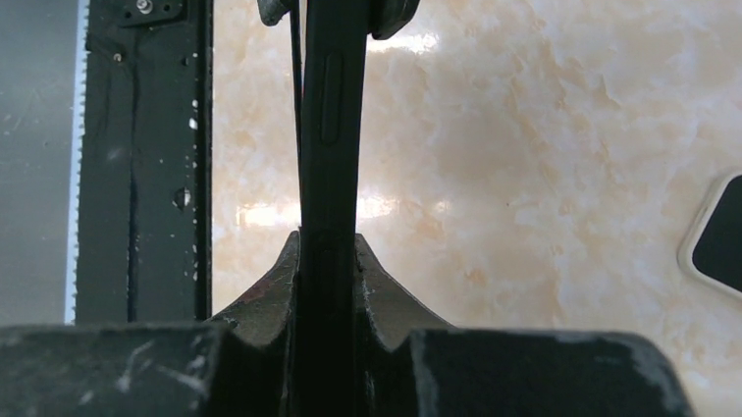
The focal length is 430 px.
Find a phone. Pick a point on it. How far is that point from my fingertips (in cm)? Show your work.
Where the fingertips would meet: at (334, 243), depth ≈ 14.9 cm
Phone: at (719, 254), depth ≈ 26.1 cm
Forward = object depth − fingertip depth = 26.1 − 14.9 = 11.2 cm
Right of the fingertips ≈ 23.7 cm
Down from the fingertips ≈ 2.3 cm
Total distance = √(forward² + right² + down²) = √(11.2² + 23.7² + 2.3²) = 26.3 cm
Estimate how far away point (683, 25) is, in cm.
29.1
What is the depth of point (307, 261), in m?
0.094
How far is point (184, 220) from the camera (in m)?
0.358
